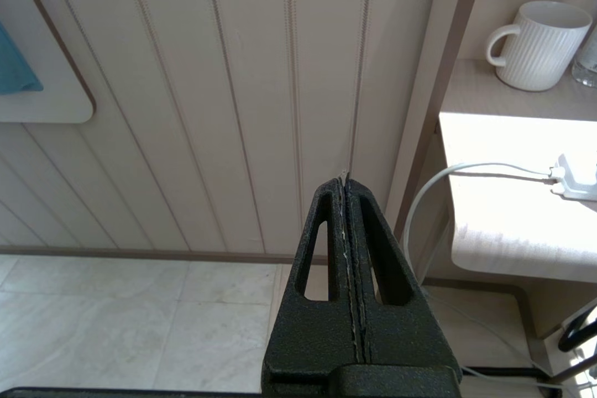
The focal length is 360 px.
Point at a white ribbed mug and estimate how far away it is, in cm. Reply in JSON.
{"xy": [546, 31], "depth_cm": 42.7}
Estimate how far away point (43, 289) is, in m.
1.05
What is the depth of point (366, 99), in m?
0.64
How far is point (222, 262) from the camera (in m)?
1.06
